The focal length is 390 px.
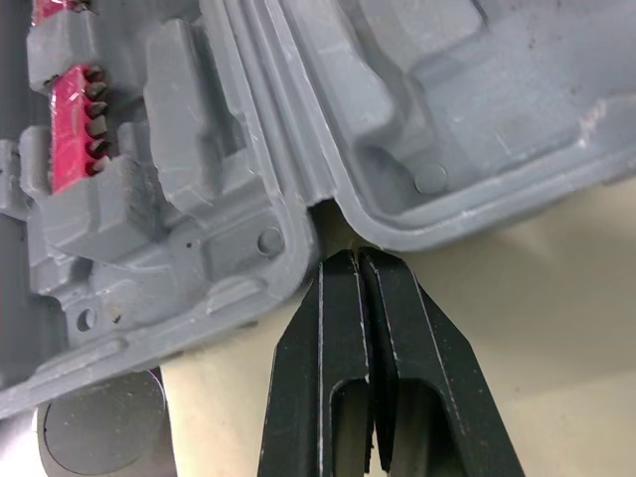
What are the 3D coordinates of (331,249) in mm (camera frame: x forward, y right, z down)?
(101, 3, 3)

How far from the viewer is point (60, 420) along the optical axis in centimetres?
19.1

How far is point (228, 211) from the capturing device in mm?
117

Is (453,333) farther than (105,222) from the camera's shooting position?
No

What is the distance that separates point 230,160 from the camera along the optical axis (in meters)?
0.117

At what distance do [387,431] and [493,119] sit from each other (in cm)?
7.8

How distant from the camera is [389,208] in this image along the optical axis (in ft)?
0.300

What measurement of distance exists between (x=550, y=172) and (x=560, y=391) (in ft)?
0.164

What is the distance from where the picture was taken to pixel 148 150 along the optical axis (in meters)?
0.135

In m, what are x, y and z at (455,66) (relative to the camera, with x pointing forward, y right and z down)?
(0.103, 0.036, -0.046)

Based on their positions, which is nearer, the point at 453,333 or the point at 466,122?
the point at 453,333

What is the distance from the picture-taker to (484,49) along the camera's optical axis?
0.333 ft

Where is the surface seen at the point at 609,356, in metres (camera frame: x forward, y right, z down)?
(0.086, 0.065, 0.027)

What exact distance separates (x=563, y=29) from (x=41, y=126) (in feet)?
0.595

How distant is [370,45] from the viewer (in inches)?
4.25

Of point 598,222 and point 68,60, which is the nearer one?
point 598,222

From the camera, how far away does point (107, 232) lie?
116mm

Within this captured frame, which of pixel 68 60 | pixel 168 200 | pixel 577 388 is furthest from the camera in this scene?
pixel 68 60

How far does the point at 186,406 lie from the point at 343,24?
0.121 m

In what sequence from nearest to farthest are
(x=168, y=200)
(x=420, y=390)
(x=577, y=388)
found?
(x=420, y=390)
(x=577, y=388)
(x=168, y=200)

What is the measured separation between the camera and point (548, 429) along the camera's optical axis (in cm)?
8.8

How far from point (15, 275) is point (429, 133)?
0.486 ft

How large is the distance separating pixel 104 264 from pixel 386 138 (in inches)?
3.97
